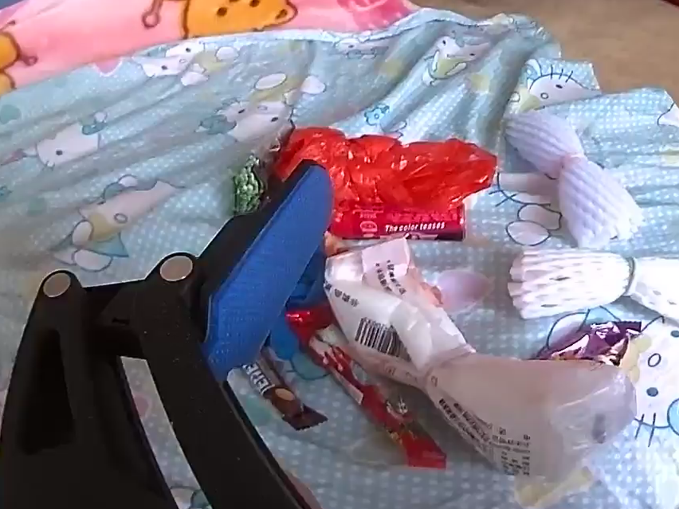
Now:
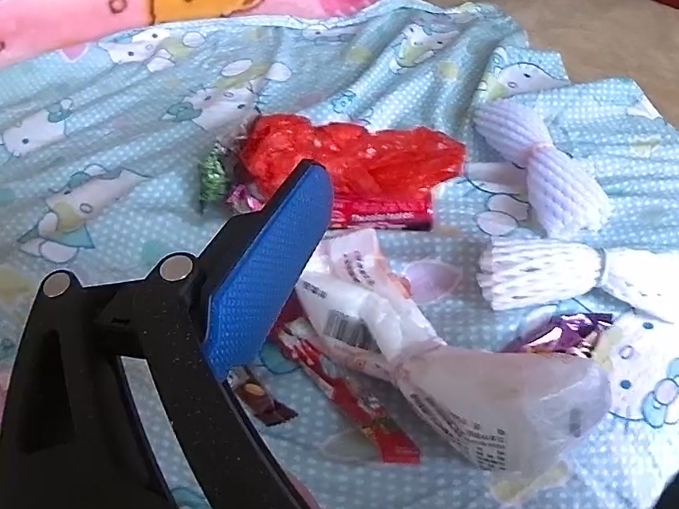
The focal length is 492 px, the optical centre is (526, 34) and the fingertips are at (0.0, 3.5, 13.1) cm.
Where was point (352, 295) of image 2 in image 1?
[383, 304]
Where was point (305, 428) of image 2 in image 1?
[334, 432]
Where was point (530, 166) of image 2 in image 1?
[561, 177]
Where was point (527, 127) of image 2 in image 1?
[559, 137]
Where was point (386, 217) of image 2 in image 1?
[419, 227]
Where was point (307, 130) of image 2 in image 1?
[340, 142]
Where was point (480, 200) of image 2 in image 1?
[512, 210]
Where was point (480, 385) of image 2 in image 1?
[506, 391]
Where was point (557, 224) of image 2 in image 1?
[587, 233]
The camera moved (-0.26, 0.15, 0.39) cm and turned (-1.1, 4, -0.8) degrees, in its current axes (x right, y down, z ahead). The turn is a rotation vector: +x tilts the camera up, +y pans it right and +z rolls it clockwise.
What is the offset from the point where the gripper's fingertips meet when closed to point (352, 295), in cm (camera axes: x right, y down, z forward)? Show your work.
In image 1: (383, 304)
Lens distortion: too large to triangulate
Depth ≈ 20.0 cm
Right of the camera ≈ -8.3 cm
Down from the camera ≈ 12.5 cm
Offset = (right, down, depth) − fingertips = (-8.3, 12.5, 20.0) − (0.0, 3.5, 13.1) = (-8.3, 9.0, 6.9) cm
Between the fingers? no
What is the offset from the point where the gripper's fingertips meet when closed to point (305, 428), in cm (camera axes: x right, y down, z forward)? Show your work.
In image 1: (334, 432)
Lens distortion: too large to triangulate
Depth ≈ 15.9 cm
Right of the camera ≈ -10.5 cm
Down from the camera ≈ 18.8 cm
Offset = (right, down, depth) − fingertips = (-10.5, 18.8, 15.9) − (0.0, 3.5, 13.1) = (-10.5, 15.3, 2.8) cm
Between the fingers? no
